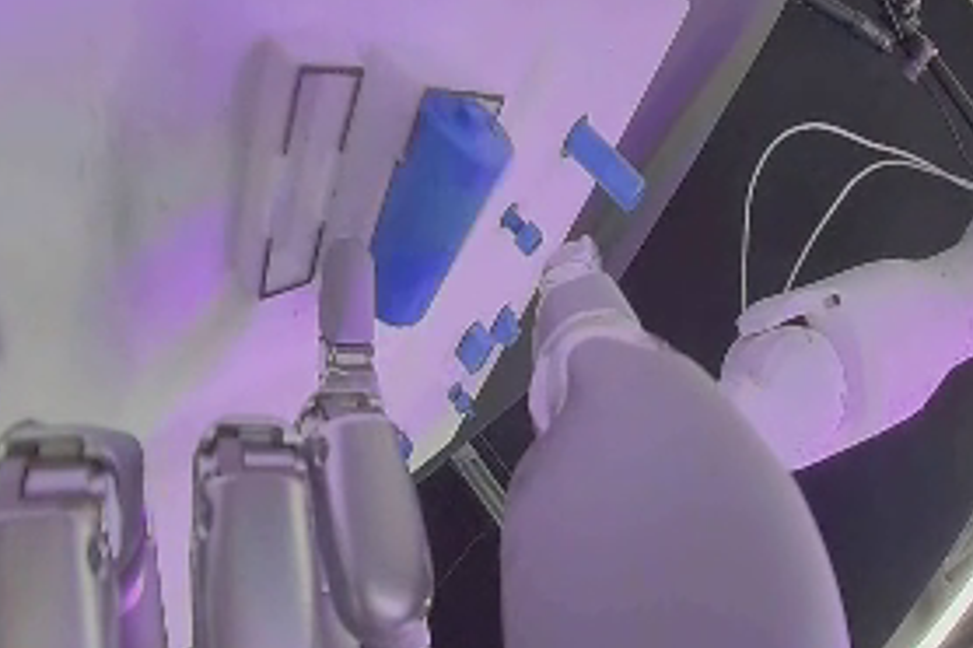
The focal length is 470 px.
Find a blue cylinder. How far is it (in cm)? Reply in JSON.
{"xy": [456, 155], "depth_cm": 11.6}
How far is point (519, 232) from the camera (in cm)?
21.9
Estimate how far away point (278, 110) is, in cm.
9.6
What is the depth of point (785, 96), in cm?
52.7
